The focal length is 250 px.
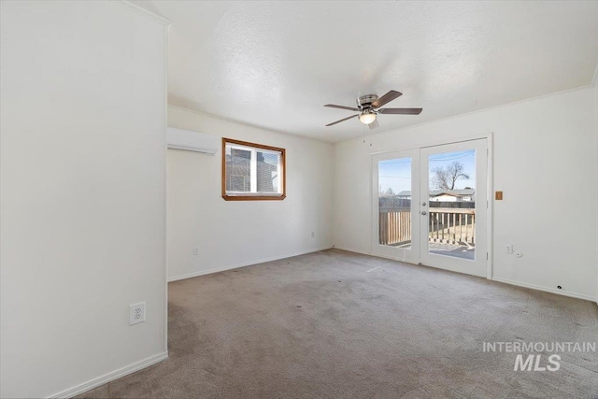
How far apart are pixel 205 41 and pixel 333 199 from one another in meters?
4.44

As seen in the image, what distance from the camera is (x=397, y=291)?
323cm

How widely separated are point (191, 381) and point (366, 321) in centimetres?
157

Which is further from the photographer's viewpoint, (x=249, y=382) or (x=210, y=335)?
(x=210, y=335)

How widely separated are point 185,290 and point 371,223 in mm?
3629

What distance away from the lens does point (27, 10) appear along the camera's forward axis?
4.55 feet

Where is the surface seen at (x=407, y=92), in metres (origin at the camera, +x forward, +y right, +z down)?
(3.09, 1.33, -1.32)

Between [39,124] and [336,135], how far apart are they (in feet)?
15.0

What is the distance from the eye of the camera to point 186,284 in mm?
3461

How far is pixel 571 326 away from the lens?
2.32 meters

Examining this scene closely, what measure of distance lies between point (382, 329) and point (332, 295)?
865 mm

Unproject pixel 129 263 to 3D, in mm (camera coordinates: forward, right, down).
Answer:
(1713, -1153, 432)

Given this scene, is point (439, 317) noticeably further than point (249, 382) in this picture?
Yes

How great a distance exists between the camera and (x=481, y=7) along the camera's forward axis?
1717 millimetres

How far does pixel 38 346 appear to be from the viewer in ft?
4.61

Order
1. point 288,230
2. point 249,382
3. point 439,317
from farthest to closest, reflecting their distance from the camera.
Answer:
point 288,230, point 439,317, point 249,382

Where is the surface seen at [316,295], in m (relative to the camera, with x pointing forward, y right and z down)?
(3.07, 0.21, 1.17)

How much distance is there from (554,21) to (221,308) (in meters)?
3.77

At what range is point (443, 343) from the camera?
6.73 feet

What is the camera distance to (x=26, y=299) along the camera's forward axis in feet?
4.50

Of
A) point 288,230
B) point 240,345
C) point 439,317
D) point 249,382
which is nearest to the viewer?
point 249,382

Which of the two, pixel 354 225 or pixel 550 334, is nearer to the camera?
pixel 550 334

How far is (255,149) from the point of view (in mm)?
4668
